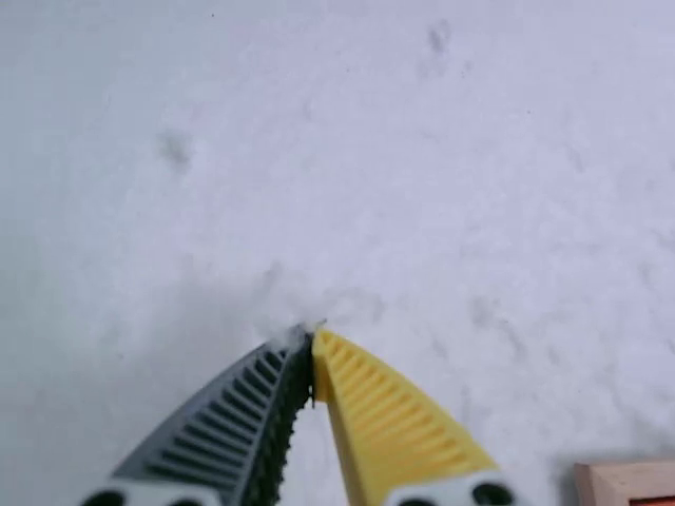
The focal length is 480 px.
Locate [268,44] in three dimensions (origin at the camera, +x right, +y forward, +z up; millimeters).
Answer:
(-29, 200, 87)

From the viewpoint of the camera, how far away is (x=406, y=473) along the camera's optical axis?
8.2 cm

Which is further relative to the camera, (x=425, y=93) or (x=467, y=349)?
(x=425, y=93)

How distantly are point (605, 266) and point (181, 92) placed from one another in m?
0.171

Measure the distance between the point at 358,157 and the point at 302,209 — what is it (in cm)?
3.0

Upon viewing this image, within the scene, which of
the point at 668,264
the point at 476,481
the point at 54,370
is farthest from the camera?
the point at 668,264

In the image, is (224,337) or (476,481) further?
(224,337)

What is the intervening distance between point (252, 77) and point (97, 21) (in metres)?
0.071

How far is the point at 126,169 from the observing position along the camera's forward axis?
0.575 ft

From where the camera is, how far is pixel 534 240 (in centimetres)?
17.1

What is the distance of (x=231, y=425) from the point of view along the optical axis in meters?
0.091

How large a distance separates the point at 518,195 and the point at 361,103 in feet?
0.231

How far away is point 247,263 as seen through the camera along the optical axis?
164 millimetres

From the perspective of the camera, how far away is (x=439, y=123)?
7.41 inches

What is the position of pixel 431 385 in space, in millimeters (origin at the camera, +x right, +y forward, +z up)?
(30, 151, -42)

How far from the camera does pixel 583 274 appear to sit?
0.166 metres

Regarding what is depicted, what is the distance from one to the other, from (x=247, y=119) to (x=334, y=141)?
35mm

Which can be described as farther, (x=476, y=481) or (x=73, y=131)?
(x=73, y=131)

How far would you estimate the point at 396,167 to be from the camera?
0.591 ft

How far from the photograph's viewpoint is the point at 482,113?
0.626ft

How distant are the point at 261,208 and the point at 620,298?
0.422 ft

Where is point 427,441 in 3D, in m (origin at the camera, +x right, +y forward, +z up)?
(0.017, 0.089, -0.035)

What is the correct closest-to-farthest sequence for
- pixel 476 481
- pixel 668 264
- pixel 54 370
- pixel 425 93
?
pixel 476 481 < pixel 54 370 < pixel 668 264 < pixel 425 93
